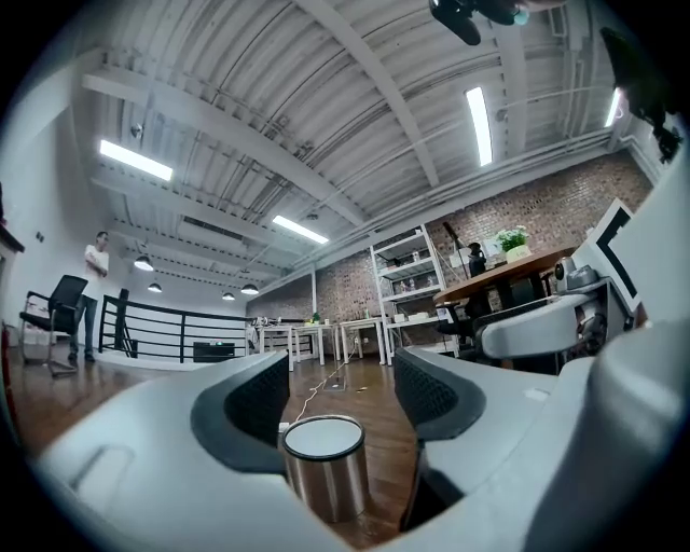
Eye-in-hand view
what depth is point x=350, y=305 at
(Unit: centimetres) Around 366.7 cm.
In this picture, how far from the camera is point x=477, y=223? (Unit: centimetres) 232.7 cm, roughly.
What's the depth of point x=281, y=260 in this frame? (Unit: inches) About 186.3 in from the camera.
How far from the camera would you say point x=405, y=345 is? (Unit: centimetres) 267.3 cm.
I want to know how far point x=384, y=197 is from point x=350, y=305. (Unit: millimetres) 2436 mm
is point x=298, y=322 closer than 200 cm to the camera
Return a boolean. False
